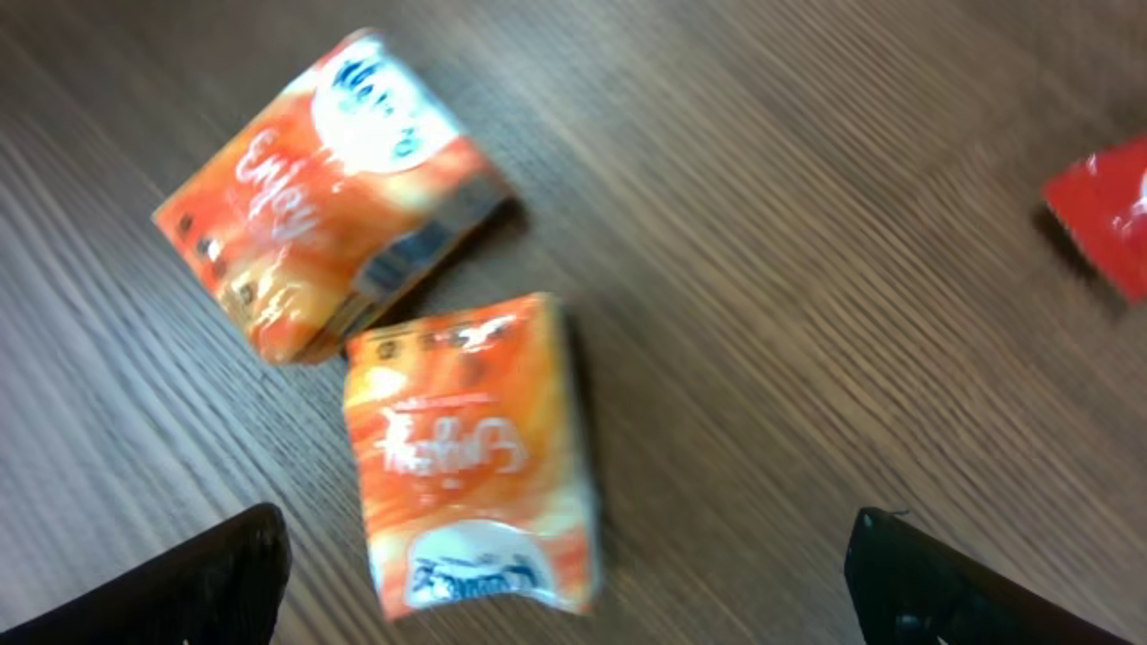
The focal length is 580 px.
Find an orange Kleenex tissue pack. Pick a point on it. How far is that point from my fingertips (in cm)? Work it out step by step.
Where the fingertips would meet: at (566, 534), depth ≈ 9.5 cm
Orange Kleenex tissue pack: at (459, 405), depth ≈ 12.4 cm
Ahead = object depth − fingertip depth = 12.4 − 9.5 = 2.9 cm
Right of the fingertips ≈ -2.3 cm
Down from the fingertips ≈ -1.7 cm
Total distance = √(ahead² + right² + down²) = √(2.9² + (-2.3)² + (-1.7)²) = 4.1 cm
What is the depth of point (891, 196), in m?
0.147
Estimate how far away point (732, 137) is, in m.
0.153
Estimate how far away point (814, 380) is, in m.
0.148
